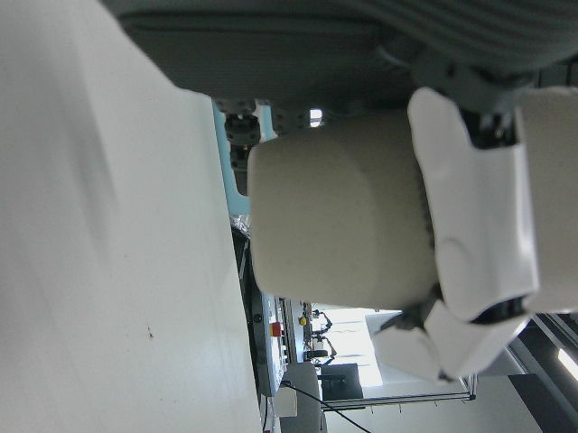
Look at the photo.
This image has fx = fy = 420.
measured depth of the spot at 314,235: 0.105 m
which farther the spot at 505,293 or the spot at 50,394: the spot at 50,394
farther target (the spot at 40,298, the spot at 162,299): the spot at 162,299
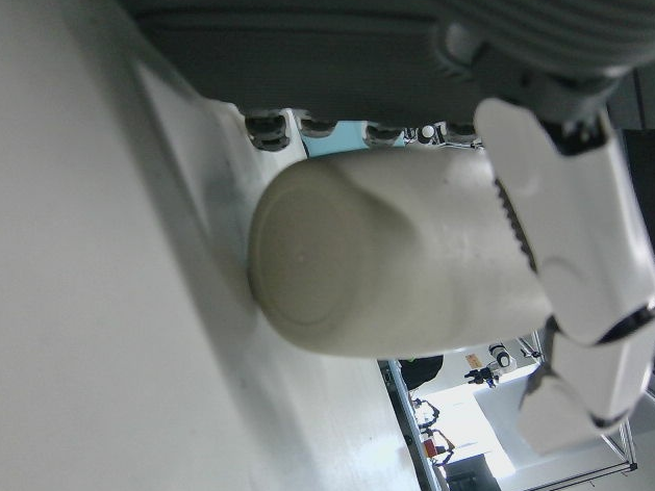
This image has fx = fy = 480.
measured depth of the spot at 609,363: 0.080 m
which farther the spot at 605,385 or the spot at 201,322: the spot at 201,322
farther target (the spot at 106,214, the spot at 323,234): the spot at 323,234
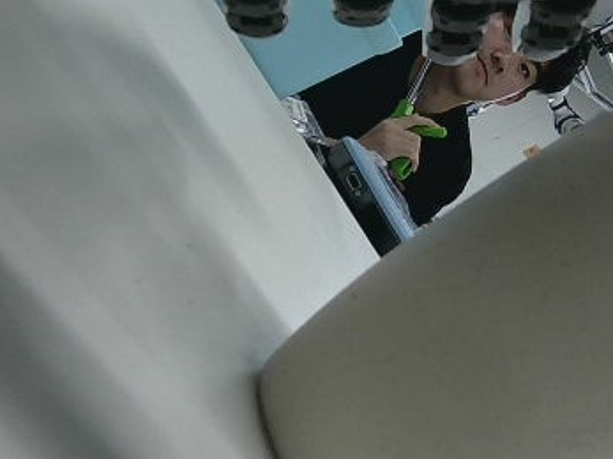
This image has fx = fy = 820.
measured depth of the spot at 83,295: 0.146 m
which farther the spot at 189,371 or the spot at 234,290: the spot at 234,290
